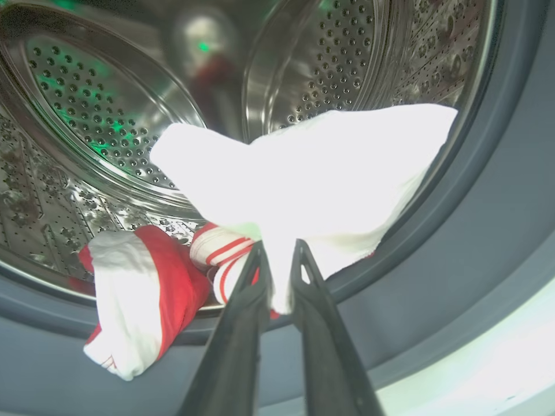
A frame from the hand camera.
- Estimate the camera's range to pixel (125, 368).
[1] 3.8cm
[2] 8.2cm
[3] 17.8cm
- 3
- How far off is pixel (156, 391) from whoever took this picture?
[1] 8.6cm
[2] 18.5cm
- 2
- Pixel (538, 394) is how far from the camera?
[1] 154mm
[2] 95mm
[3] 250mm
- 1
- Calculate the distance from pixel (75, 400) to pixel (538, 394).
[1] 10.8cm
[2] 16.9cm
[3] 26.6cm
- 3
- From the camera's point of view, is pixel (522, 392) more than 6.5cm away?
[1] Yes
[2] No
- 1
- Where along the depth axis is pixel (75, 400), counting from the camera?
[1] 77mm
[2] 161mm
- 2
